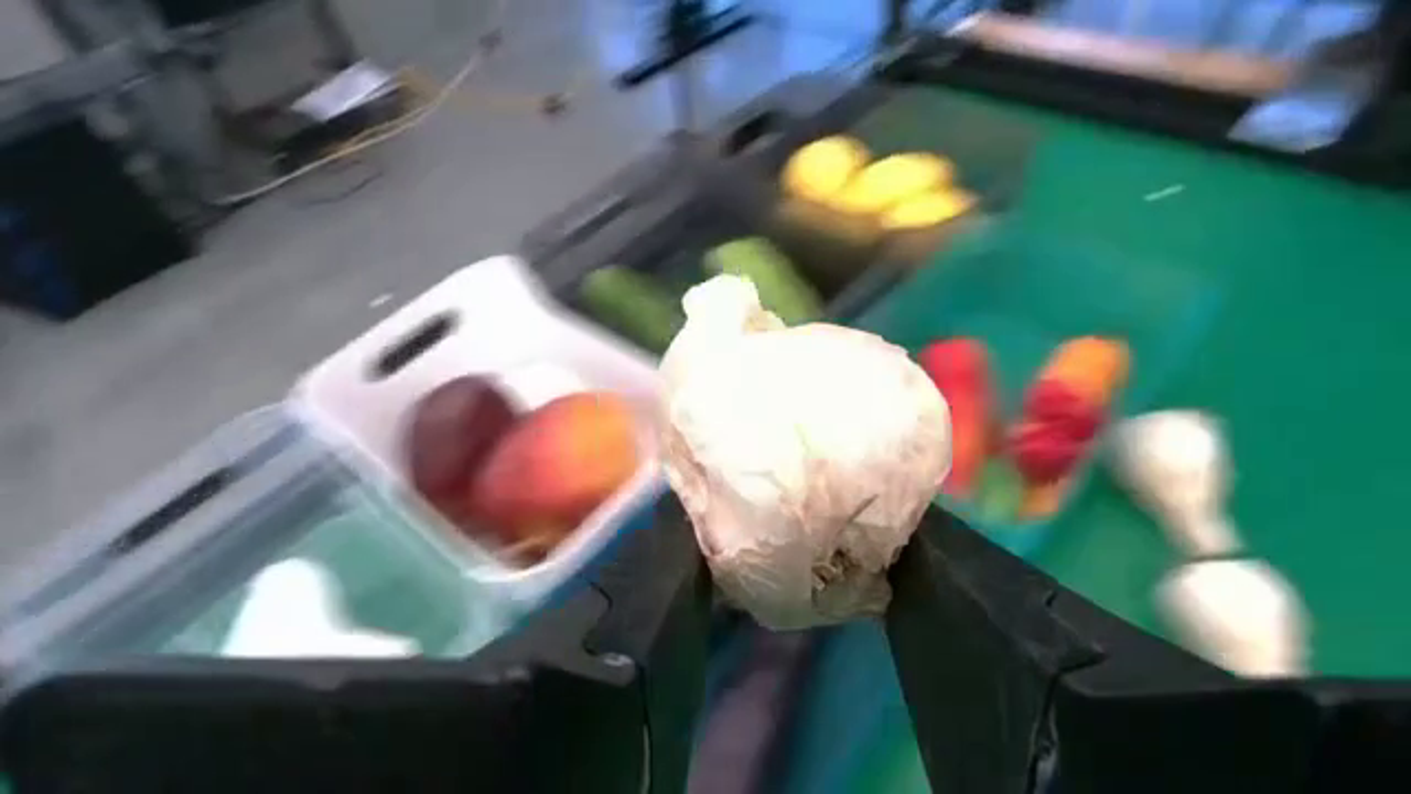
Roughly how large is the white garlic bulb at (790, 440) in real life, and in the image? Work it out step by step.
True size ≈ 4.0 cm
Opposite edges: (719, 596), (842, 327)
Size in pixels = √((842 − 719)² + (596 − 327)²) = 296 px
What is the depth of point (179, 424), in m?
1.665
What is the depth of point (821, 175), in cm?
50.4
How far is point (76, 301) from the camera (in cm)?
207.1
